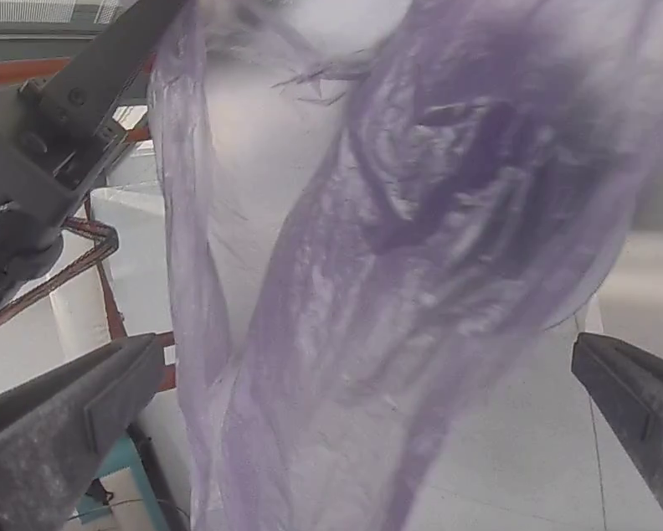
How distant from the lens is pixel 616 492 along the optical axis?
0.469 m

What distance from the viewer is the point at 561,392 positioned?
0.498 metres

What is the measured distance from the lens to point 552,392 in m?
0.506

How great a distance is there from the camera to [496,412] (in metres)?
0.578

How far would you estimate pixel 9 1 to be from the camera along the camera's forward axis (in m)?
0.601

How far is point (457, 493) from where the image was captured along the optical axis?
64.0cm

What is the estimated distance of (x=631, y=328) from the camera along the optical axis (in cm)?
41.3

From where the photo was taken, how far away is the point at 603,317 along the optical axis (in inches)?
17.06
